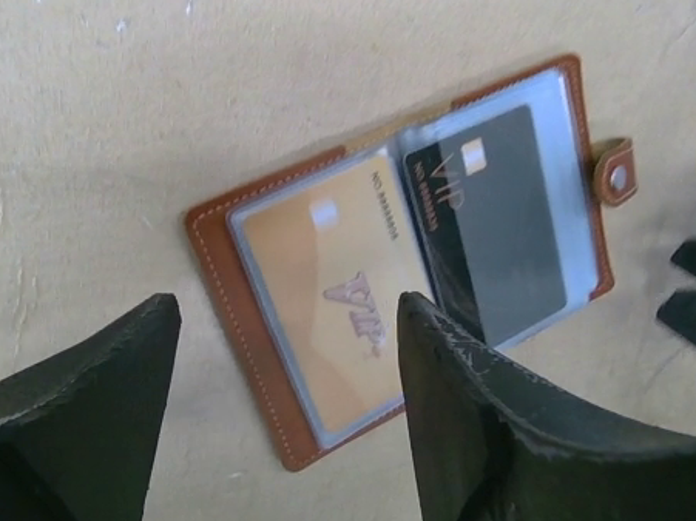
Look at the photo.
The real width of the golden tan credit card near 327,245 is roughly 5.8 cm.
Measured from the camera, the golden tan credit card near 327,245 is 20.6 cm away.
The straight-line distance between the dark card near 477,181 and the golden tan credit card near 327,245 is 5.8 cm.
